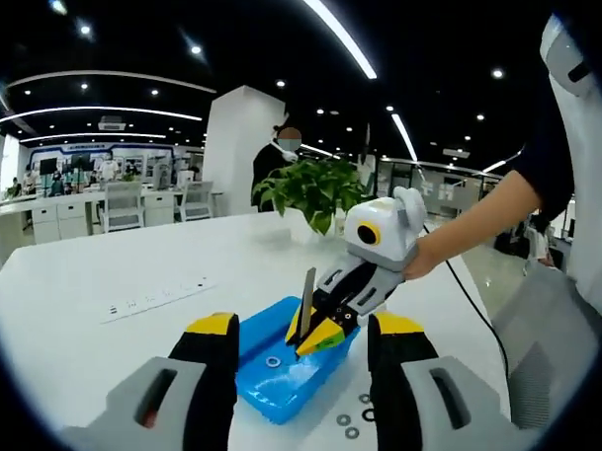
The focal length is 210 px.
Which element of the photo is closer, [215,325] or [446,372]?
[446,372]

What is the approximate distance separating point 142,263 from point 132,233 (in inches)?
13.33

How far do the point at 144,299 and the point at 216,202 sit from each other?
303.4 centimetres

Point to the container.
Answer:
(279, 389)

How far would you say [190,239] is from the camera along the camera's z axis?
26.92 inches

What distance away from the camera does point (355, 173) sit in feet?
2.367

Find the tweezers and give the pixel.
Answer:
(306, 298)

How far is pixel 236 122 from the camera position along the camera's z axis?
291.6 cm

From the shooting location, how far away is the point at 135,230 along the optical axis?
0.678 metres

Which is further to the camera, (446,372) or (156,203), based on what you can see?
(156,203)

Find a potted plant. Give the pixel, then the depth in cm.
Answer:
[307,187], 65.5 cm

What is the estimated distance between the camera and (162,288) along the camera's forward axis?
347 millimetres

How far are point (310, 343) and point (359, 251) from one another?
112 mm

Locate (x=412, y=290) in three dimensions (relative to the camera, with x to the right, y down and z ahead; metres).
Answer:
(0.270, 0.159, 0.438)

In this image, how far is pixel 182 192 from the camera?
2.400 metres

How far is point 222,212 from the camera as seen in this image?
3.169 meters

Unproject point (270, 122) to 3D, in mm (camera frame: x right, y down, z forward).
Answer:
(-550, -1836, 3390)

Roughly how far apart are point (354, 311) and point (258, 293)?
261mm

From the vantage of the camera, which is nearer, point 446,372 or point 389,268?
point 446,372

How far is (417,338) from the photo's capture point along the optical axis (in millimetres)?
74
